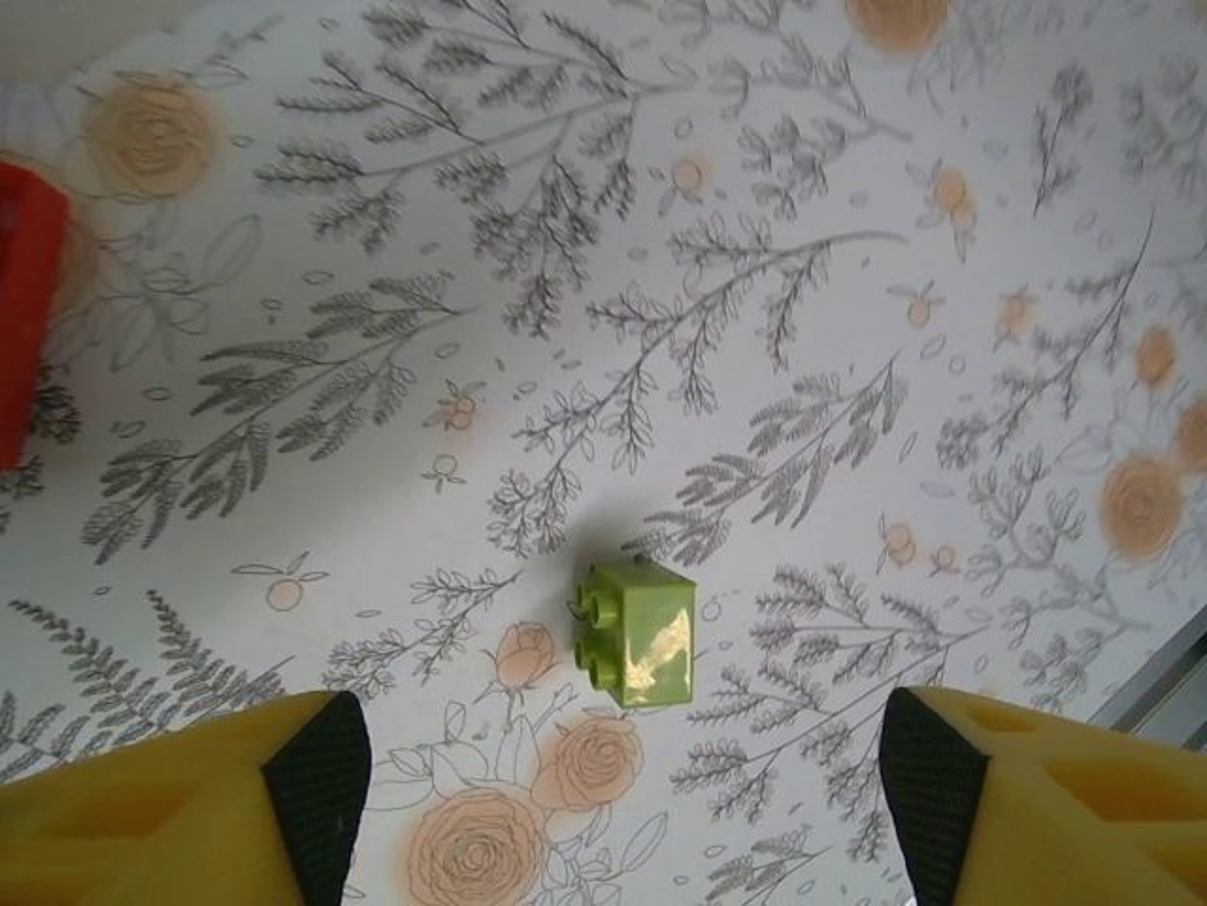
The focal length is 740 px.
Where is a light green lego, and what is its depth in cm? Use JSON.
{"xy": [638, 635], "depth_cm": 18.1}
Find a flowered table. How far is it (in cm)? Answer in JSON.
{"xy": [566, 284], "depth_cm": 20.5}
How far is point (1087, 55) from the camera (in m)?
0.26
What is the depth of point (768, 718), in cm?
22.9
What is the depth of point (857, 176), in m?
0.23
